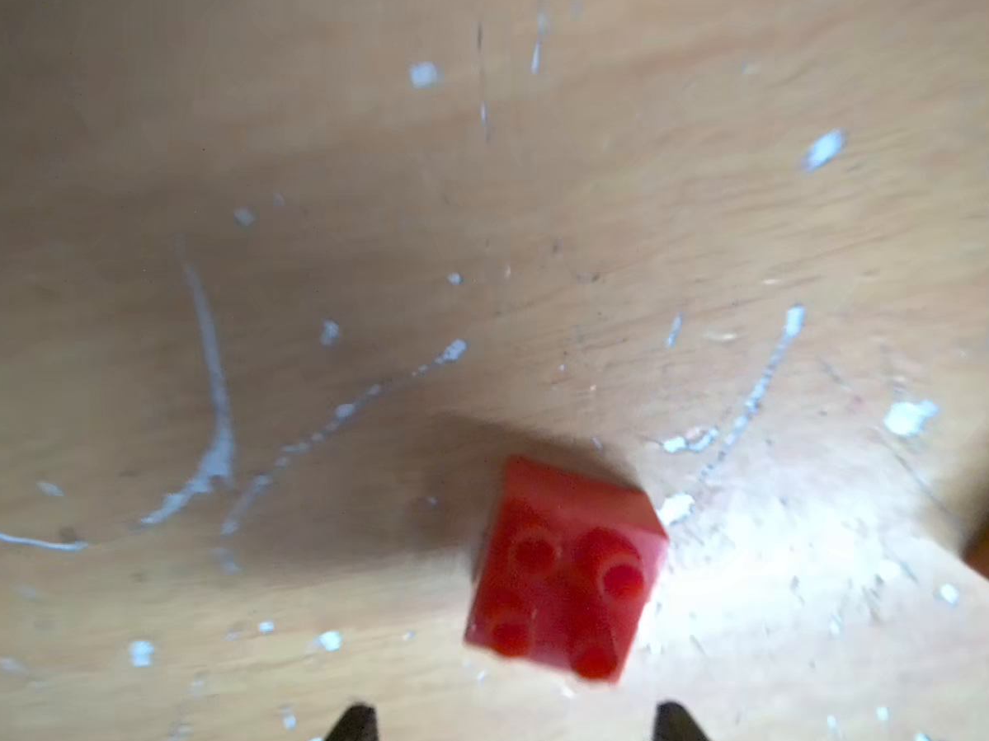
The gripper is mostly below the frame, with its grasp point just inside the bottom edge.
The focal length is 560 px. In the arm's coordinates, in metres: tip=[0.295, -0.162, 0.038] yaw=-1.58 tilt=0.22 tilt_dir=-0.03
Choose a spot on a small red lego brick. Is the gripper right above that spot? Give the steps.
Small red lego brick: pixel (562, 571)
Where the gripper would land: (501, 611)
Gap right in the image ≈ 0.011 m
Gap up in the image ≈ 0.021 m
Image right, in the arm's axes = (cos(yaw), sin(yaw)) = (cos(-1.58), sin(-1.58)) = (-0.009, -1.000)
Image up, in the arm's axes = (-sin(yaw), cos(yaw)) = (1.000, -0.009)
Move = gap right × image right + gap up × image up = 0.011 × (-0.009, -1.000) + 0.021 × (1.000, -0.009) = (0.021, -0.011) m
New position = tip + move = (0.295, -0.162) + (0.021, -0.011) = (0.316, -0.173) m
Length of the move = √(0.021² + (-0.011)²) = 0.024 m
Lined up (within 0.02 m)? 0.024 ≥ 0.02, so no
